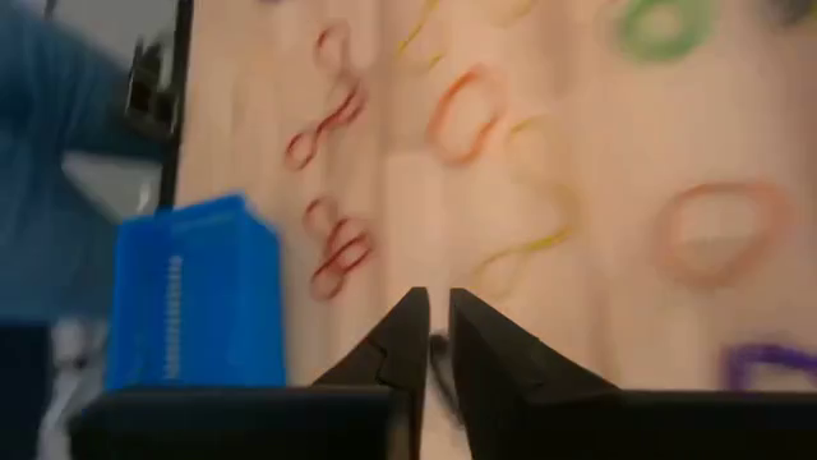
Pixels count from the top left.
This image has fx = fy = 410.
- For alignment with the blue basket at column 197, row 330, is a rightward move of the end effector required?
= No.
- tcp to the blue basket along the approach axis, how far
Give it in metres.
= 0.184
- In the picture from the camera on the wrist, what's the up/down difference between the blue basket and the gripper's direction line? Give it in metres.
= down by 0.133
